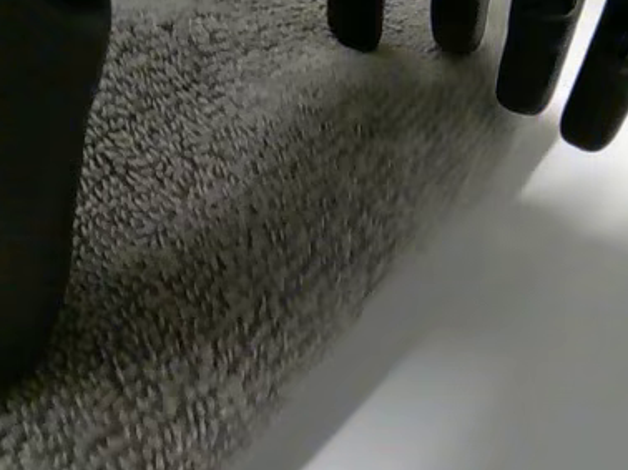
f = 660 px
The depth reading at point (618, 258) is 9.0in.
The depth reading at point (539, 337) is 7.9in.
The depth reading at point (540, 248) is 9.3in.
